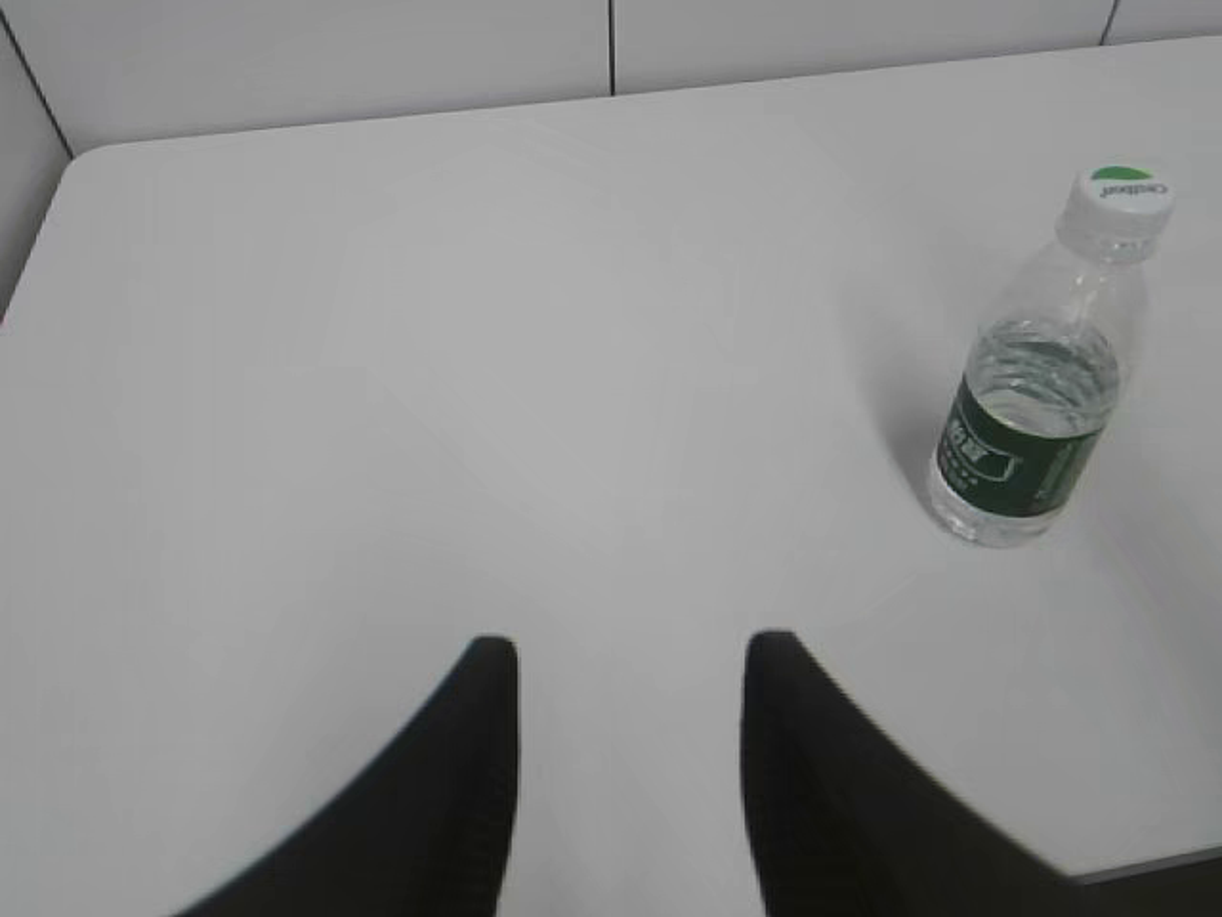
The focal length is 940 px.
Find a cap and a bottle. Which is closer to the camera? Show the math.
Cap: at (1117, 209), depth ≈ 32.1 cm
Bottle: at (1051, 362), depth ≈ 36.4 cm
Compare the depths: 32.1 < 36.4
Answer: cap
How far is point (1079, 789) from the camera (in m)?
0.362
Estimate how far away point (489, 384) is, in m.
0.527
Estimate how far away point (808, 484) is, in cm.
46.9
